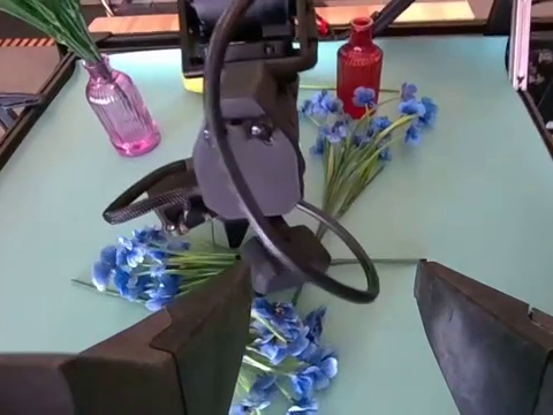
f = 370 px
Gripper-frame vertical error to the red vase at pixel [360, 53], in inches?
up 3
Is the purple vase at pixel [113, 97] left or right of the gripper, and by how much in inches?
left 9
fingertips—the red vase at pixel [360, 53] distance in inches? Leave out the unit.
17
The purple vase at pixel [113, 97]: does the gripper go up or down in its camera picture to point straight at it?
up
